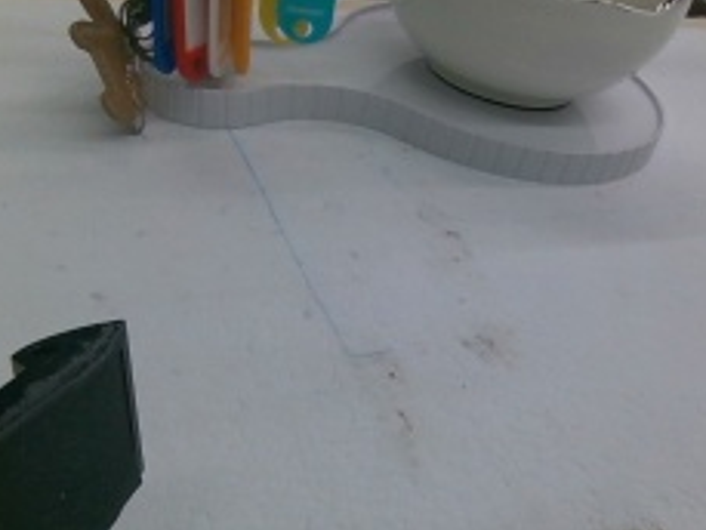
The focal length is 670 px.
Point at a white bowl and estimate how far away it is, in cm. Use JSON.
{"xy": [537, 20], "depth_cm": 25.2}
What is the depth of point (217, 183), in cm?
24.0
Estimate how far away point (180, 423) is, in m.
0.16
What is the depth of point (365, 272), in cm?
22.0
